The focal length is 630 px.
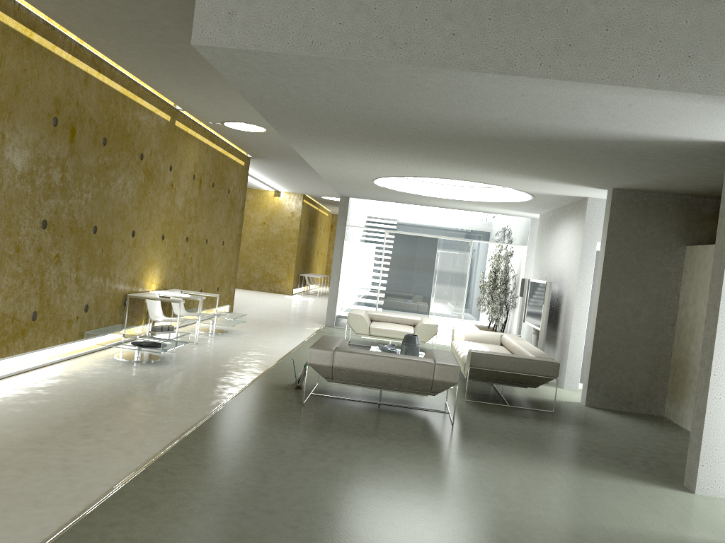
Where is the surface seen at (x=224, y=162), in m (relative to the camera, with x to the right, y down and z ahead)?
(-2.54, -2.02, 11.57)

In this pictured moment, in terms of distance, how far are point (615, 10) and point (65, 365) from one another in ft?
19.7

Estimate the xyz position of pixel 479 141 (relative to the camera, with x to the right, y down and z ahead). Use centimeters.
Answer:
(109, -121, 583)

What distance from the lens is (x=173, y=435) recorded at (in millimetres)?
4704

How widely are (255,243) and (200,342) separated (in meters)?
11.5

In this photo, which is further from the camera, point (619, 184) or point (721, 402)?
point (619, 184)

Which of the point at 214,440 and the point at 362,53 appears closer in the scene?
the point at 362,53

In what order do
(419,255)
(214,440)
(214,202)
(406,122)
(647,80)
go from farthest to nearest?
(419,255) → (214,202) → (406,122) → (214,440) → (647,80)

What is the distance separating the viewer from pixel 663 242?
7643mm

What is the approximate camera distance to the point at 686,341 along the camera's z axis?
732 centimetres

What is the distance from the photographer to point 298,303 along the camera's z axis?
17.5 m

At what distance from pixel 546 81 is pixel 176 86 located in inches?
206

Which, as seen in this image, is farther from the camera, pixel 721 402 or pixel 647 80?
pixel 721 402

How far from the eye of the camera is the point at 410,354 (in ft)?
28.1

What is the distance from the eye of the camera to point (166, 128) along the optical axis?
875 cm

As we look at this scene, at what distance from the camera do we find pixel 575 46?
12.4ft

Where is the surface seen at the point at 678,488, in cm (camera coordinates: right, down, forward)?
(247, 169, 490)

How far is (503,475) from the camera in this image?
4698mm

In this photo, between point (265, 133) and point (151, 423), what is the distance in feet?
20.4

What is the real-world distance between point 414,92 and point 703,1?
184 centimetres

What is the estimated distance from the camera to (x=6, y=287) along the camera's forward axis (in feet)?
18.5

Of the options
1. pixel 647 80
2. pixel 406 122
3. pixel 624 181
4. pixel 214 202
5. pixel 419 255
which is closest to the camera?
pixel 647 80

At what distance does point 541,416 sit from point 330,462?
10.6 feet
